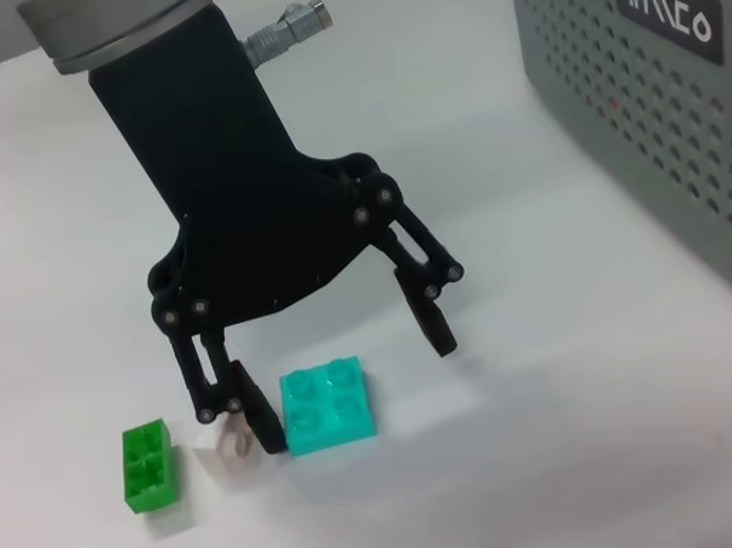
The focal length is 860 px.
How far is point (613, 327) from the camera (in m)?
0.321
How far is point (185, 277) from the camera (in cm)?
26.0
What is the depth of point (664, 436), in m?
0.282
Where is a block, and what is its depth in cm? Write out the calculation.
Position in the image: (323, 398)
Edge pixels: (285, 415), (366, 395)
Apparent size = sqrt((366 - 285)**2 + (415 - 395)**2) = 83 px
Real size ~ 3.1 cm
Depth = focal length * real size / apparent size = 860 * 3.1 / 83 = 32.1 cm
